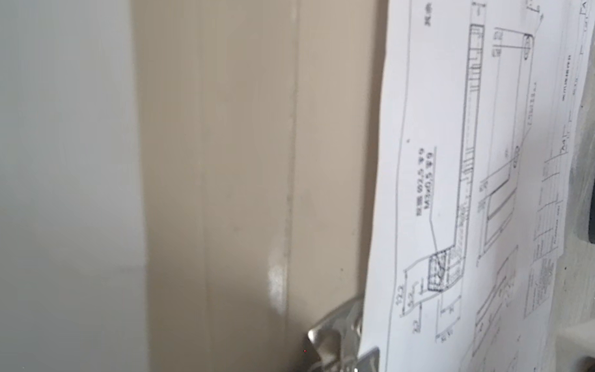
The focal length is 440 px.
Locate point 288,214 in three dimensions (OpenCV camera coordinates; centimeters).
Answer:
(-0.2, 0.5, 8.8)

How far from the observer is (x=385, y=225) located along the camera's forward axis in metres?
0.113

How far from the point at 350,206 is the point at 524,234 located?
0.151 m

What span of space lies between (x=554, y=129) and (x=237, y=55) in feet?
0.710

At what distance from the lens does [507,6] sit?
0.472 feet

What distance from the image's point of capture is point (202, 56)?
66 millimetres

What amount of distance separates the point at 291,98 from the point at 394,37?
0.034 m

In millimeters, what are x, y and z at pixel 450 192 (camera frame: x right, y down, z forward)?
(48, 2, 137)

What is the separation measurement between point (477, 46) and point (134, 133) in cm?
11.1

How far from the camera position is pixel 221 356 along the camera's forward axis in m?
0.083

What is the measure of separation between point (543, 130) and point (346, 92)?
15.8 cm

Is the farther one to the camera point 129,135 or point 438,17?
point 438,17

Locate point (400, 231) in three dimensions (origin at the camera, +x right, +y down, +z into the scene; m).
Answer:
(0.028, 0.011, 0.119)

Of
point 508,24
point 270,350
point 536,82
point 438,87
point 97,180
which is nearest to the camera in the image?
point 97,180

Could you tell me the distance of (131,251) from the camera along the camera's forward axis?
0.065 meters

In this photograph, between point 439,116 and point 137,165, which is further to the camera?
point 439,116

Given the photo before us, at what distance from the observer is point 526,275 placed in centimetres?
23.1

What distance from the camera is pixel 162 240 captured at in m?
0.068

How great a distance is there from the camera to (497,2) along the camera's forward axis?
136mm

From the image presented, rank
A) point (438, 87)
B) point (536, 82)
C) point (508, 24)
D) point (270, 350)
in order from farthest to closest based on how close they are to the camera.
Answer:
point (536, 82), point (508, 24), point (438, 87), point (270, 350)

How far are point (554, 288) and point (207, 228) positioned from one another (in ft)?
1.046

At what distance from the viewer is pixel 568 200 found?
1.005ft

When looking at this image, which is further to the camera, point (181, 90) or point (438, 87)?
point (438, 87)
